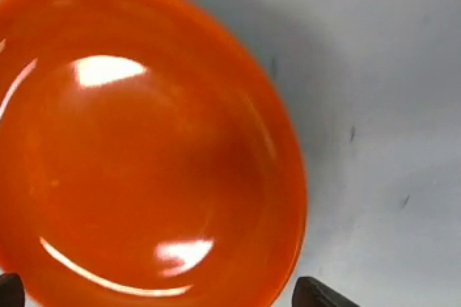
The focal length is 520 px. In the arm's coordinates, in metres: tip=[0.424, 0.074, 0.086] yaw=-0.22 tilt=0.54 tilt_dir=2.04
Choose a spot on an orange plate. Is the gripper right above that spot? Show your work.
Orange plate: at (127, 169)
Going straight down, the gripper lands at: (216, 208)
Offset right in the image ≈ -0.037 m
Offset up in the image ≈ 0.010 m
Image right, in the arm's axes = (cos(yaw), sin(yaw)) = (cos(-0.22), sin(-0.22)) = (0.976, -0.218)
Image up, in the arm's axes = (-sin(yaw), cos(yaw)) = (0.218, 0.976)
Move = offset right × image right + offset up × image up = -0.037 × (0.976, -0.218) + 0.010 × (0.218, 0.976) = (-0.034, 0.018) m
Target = tip + move = (0.424, 0.074) + (-0.034, 0.018) = (0.390, 0.092) m
Length of the move = √((-0.034)² + 0.018²) = 0.038 m
Lined up (within 0.02 m)? 0.038 ≥ 0.02, so no
